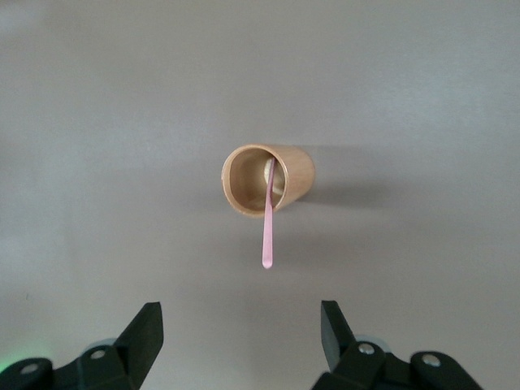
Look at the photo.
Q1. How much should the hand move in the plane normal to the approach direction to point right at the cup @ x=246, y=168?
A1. Left 0.3 inches, up 2.6 inches.

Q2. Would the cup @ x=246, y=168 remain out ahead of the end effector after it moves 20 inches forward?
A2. No.

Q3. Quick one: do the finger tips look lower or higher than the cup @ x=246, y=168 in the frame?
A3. Lower.

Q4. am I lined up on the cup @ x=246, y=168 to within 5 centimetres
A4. No.

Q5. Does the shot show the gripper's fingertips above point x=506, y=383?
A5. Yes.

